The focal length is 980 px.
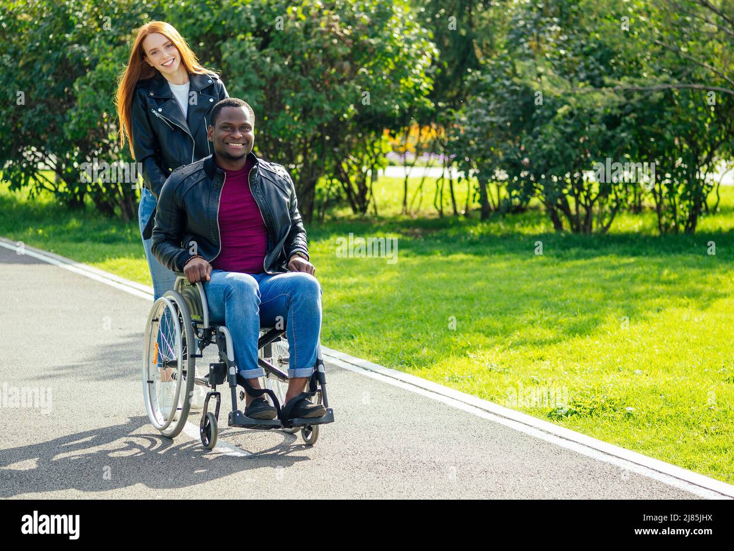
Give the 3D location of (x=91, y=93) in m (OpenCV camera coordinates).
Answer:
(-3.64, -2.41, 12.93)

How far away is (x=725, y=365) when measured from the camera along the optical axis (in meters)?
6.32

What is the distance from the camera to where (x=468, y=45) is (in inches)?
610

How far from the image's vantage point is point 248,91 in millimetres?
12609

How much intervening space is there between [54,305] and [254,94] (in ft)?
15.7

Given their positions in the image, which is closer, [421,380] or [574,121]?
[421,380]

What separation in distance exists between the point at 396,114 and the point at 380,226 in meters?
1.98

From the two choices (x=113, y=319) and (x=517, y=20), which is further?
(x=517, y=20)

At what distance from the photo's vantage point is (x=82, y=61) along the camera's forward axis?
14.2 meters

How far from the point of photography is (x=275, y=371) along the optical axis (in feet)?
15.8

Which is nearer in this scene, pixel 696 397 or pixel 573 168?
pixel 696 397

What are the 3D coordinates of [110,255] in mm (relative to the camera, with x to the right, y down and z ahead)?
(-3091, -247, 11788)

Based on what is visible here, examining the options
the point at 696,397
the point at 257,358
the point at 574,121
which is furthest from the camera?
the point at 574,121

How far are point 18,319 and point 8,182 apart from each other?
7722mm

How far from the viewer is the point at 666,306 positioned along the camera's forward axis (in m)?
8.20

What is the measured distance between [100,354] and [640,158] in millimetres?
8178

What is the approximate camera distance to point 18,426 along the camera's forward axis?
5.28 m

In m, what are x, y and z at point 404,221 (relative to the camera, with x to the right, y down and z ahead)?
(0.60, -0.87, 15.61)

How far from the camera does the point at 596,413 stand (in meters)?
5.43

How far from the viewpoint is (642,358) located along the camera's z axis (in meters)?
6.52

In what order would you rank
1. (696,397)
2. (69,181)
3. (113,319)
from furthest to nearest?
(69,181)
(113,319)
(696,397)

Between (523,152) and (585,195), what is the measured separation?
1.03 meters

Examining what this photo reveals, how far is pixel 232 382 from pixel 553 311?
13.7 ft
